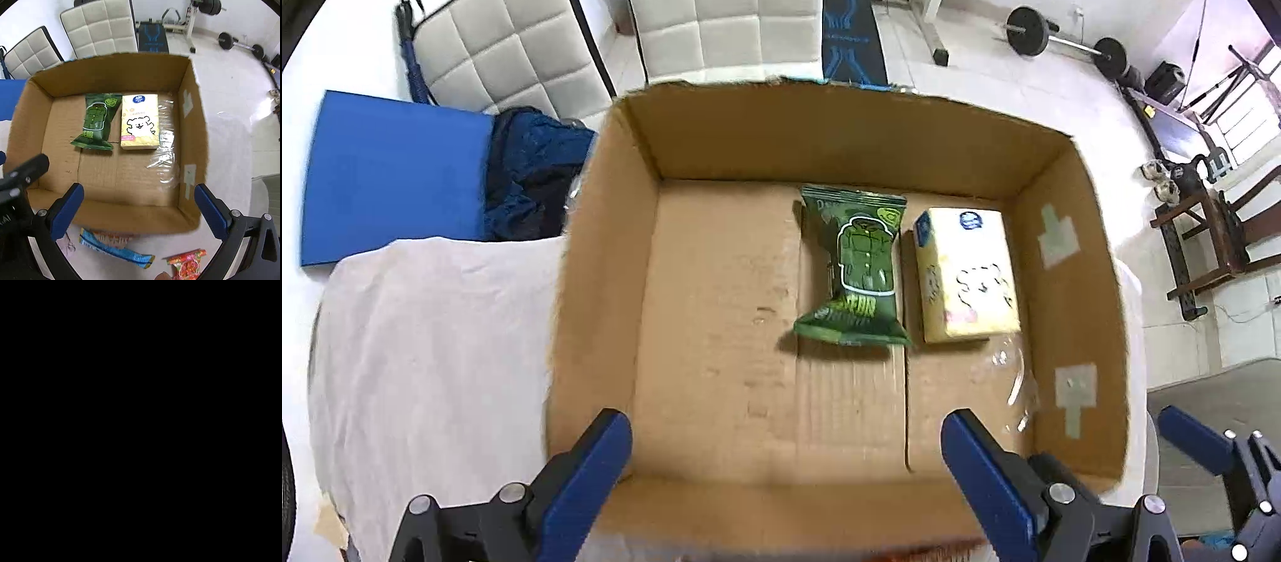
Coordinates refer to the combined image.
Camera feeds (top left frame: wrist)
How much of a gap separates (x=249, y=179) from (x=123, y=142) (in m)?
0.282

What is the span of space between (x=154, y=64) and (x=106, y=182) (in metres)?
0.216

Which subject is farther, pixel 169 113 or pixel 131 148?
pixel 169 113

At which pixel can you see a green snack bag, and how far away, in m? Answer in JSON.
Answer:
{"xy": [97, 123], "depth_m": 0.208}

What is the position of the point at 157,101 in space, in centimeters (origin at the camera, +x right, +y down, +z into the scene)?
(2.7, -6.1, 20.2)

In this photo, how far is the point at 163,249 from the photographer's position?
0.189 metres

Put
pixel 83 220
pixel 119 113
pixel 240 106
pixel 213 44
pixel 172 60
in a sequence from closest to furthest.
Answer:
pixel 83 220 → pixel 172 60 → pixel 119 113 → pixel 240 106 → pixel 213 44

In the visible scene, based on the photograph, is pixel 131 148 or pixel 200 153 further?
pixel 131 148

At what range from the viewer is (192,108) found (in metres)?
0.177

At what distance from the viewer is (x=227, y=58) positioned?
1.178 m

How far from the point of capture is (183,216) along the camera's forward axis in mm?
163

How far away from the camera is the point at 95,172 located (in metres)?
0.229

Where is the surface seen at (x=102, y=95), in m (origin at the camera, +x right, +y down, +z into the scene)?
(-0.070, -0.086, 0.236)

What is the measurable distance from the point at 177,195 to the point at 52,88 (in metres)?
0.343

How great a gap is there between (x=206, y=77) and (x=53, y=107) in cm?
131.8

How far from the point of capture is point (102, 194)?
219 mm

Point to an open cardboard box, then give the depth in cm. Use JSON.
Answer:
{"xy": [38, 120], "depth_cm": 23.7}

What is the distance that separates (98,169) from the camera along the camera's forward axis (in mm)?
230

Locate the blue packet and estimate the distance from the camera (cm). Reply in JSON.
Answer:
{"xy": [116, 252], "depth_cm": 18.8}

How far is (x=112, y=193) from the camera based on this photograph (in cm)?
21.9

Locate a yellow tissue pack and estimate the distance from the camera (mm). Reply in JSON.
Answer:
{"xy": [140, 123], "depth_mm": 195}
